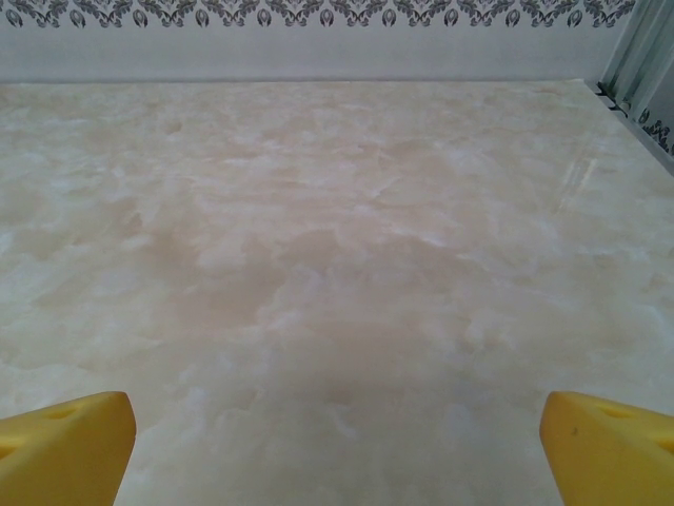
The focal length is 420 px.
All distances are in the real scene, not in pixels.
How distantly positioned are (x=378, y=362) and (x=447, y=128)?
22.1cm

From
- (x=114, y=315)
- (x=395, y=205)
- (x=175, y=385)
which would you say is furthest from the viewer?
(x=395, y=205)

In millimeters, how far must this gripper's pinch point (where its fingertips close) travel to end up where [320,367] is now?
99

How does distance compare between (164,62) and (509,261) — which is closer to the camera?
(509,261)

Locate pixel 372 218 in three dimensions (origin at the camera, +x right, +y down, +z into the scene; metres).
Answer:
(0.022, -0.024, 0.260)

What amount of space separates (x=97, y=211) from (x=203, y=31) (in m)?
0.238

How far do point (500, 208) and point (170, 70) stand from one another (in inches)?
13.81

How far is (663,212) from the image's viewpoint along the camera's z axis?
0.872 ft

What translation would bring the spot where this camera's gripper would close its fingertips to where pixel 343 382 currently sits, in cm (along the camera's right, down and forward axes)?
(0.2, 2.1, 9.3)

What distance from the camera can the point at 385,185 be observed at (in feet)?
0.933

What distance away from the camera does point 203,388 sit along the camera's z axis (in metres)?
0.184

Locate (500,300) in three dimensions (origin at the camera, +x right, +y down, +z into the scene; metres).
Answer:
(0.086, 0.023, 0.217)

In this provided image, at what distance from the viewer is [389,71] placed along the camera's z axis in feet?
1.395

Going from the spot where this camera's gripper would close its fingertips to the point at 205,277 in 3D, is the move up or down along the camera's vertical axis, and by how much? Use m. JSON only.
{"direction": "up", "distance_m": 0.024}

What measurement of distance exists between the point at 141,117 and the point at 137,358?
0.775 ft

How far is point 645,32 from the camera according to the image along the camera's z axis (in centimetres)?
39.4

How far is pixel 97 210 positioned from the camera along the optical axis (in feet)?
0.873

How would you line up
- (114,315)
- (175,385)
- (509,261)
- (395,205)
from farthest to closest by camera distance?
1. (395,205)
2. (509,261)
3. (114,315)
4. (175,385)

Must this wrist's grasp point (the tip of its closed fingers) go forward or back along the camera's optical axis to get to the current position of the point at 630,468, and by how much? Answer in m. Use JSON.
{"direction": "back", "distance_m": 0.025}

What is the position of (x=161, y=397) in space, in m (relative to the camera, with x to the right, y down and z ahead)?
(-0.077, 0.061, 0.180)

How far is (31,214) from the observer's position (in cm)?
26.3

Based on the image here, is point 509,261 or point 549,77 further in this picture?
point 549,77

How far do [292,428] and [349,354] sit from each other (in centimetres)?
4.2

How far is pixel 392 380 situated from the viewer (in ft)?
0.613

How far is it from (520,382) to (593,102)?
305mm

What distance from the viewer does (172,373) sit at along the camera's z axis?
0.618ft
